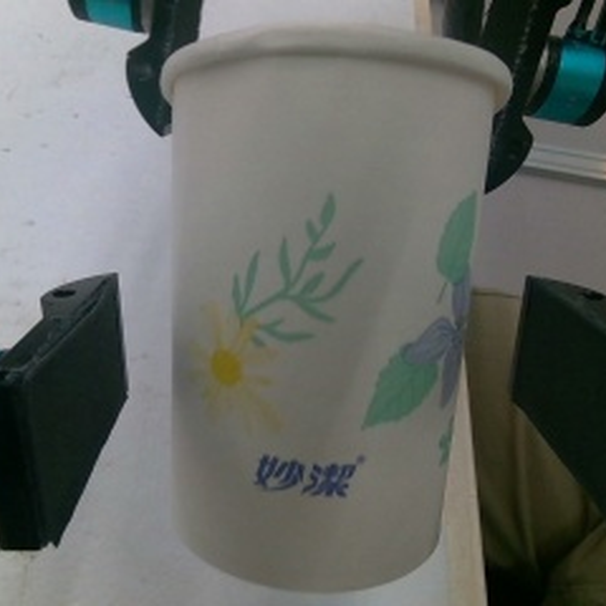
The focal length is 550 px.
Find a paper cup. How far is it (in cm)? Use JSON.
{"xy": [334, 117], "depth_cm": 7.9}
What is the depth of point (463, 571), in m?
0.184
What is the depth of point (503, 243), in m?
1.143
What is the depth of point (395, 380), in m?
0.087
